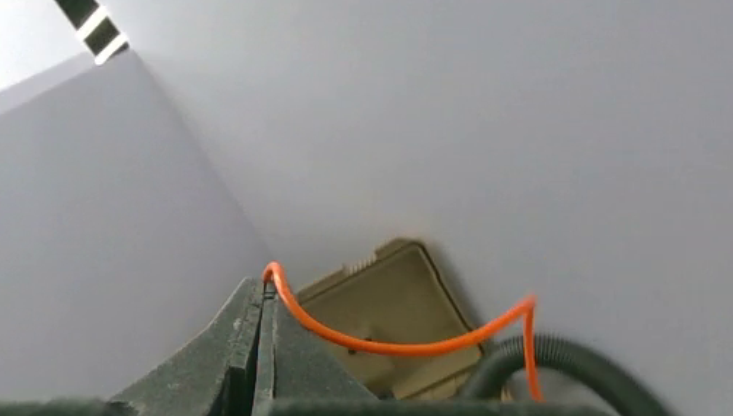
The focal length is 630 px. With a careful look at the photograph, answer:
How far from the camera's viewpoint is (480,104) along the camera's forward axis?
0.76 meters

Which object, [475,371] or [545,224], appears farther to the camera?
[475,371]

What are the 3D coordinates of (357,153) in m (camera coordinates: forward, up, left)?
(0.916, 0.077, 0.015)

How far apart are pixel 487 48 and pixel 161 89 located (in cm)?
60.6

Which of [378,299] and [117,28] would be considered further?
[117,28]

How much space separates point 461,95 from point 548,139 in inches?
4.43

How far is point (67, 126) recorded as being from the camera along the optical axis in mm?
938

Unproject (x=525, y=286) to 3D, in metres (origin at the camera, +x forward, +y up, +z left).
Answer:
(0.870, -0.105, -0.207)

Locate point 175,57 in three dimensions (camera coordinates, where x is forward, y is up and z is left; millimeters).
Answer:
(1030, 252, 321)

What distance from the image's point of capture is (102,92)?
0.99 meters

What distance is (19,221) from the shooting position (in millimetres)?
857

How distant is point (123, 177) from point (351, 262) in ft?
1.30

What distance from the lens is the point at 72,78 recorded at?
3.168ft

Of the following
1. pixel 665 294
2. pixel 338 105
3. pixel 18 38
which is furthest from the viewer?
pixel 18 38

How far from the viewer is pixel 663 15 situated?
61.4 cm

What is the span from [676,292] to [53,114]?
882 mm

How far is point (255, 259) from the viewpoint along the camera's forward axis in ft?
3.69

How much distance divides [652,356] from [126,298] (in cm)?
72.9

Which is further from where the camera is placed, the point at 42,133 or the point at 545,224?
the point at 42,133

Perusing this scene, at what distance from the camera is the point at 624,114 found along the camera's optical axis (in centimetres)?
67.9

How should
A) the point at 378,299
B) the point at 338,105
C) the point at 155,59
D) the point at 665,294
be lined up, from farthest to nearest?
the point at 155,59
the point at 378,299
the point at 338,105
the point at 665,294

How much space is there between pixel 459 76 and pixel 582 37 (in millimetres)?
145

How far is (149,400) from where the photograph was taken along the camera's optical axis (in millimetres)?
75
